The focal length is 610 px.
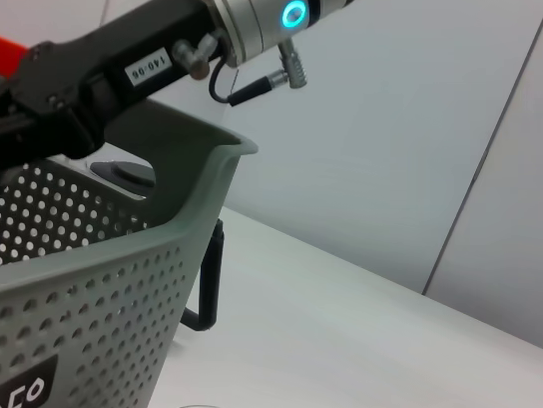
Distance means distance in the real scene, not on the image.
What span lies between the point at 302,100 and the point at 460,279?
0.358 meters

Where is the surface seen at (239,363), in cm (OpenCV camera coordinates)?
(-2.7, 13.3, 50.7)

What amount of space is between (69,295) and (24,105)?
13.2cm

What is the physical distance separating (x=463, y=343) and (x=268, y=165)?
401mm

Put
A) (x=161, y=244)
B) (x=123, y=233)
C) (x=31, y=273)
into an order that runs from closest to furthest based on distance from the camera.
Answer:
1. (x=31, y=273)
2. (x=161, y=244)
3. (x=123, y=233)

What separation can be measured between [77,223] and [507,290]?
0.690 metres

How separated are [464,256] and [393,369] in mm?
358

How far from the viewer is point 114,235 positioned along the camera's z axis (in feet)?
1.292

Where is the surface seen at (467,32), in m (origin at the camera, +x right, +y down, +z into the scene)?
(0.271, -0.237, 0.857)

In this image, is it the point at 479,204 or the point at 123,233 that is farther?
the point at 479,204

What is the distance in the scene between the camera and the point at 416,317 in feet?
2.538

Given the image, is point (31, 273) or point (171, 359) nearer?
point (31, 273)

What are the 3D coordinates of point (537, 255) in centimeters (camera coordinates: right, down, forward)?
(37.4, 7.3, 87.5)

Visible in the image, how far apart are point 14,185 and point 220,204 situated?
17.6 cm

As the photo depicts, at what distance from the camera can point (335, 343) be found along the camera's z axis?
61.5 cm

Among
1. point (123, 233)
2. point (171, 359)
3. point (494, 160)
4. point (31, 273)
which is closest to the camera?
point (31, 273)

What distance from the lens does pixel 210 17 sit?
0.315 metres

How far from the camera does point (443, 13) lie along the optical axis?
0.861 meters

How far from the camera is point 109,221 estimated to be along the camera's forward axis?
39.5 centimetres

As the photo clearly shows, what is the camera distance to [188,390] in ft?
1.454

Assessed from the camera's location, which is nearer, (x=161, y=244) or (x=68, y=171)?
(x=161, y=244)

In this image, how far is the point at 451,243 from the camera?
2.980 feet

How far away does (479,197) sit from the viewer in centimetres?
88.7
